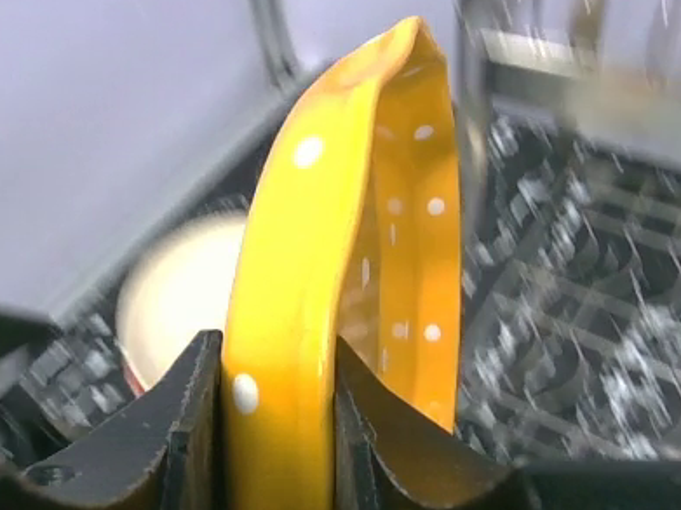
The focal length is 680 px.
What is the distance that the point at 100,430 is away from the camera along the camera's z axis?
8.8cm

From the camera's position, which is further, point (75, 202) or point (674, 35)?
point (75, 202)

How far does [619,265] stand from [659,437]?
17.2cm

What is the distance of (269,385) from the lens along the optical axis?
11.2cm

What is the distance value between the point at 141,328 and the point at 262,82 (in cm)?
50.6

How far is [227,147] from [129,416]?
30.34 inches

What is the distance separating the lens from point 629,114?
297mm

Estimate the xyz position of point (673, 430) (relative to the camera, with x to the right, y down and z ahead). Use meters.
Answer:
(0.260, 0.138, 0.557)

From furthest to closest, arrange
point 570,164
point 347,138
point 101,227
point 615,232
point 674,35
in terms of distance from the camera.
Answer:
point 101,227, point 570,164, point 615,232, point 674,35, point 347,138

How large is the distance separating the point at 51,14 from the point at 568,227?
55.4 centimetres

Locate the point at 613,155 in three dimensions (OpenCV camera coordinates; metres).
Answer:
(0.288, -0.105, 0.751)

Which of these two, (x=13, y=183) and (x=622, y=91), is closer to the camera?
(x=622, y=91)

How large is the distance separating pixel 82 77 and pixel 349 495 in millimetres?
717

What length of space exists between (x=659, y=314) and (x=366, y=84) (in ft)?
1.85

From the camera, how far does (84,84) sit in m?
0.71

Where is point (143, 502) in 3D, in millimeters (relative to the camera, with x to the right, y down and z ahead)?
(-19, 23, 63)

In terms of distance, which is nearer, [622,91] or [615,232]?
[622,91]

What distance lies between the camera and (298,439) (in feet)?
0.36

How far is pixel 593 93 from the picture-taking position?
0.977 ft

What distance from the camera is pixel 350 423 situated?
0.310 feet

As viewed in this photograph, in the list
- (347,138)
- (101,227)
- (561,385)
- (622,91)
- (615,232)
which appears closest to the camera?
(347,138)

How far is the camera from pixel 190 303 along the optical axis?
1.922 ft

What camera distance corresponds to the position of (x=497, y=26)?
32.8 centimetres
